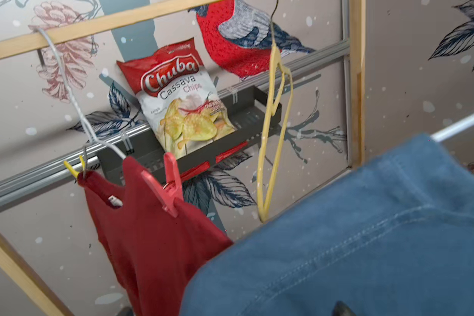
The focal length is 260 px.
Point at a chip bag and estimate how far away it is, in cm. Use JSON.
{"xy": [183, 107], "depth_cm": 52.4}
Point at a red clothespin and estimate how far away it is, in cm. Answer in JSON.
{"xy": [168, 193], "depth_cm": 20.4}
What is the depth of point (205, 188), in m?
0.75
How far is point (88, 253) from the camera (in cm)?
63.5
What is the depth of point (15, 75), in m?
0.47
